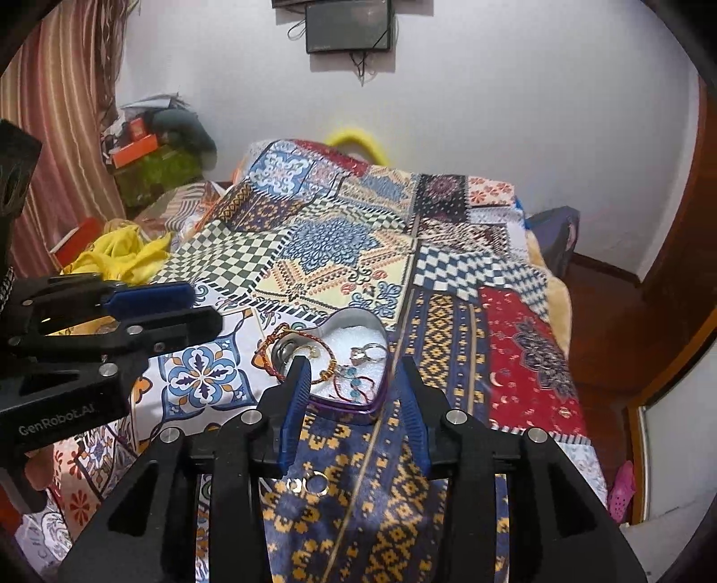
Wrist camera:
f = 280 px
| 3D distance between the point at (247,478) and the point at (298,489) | 14.8 cm |
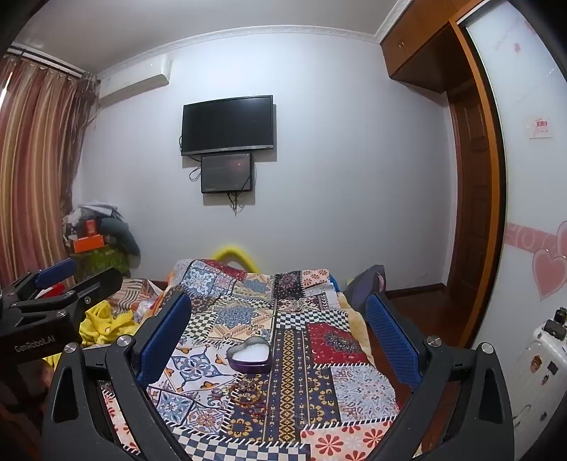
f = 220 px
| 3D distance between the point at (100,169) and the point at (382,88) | 275.6 cm |
